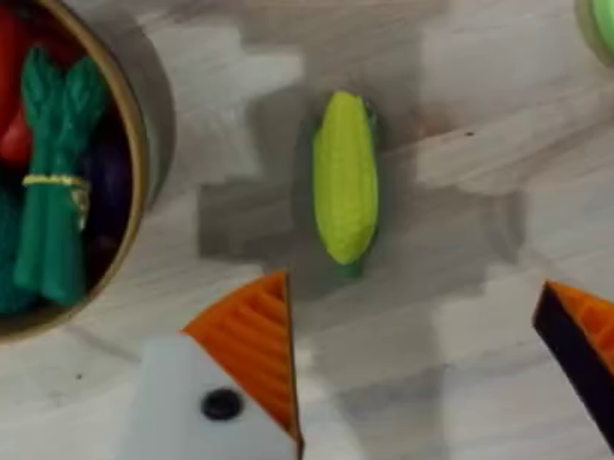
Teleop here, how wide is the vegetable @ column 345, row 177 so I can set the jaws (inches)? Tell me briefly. A gripper closing on the vegetable @ column 345, row 177 needs an opening of about 1.3 inches.
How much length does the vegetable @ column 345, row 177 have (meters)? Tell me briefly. The estimate for the length of the vegetable @ column 345, row 177 is 0.092 meters.
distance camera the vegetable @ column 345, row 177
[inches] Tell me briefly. The estimated depth of the vegetable @ column 345, row 177 from the camera is 10.7 inches.
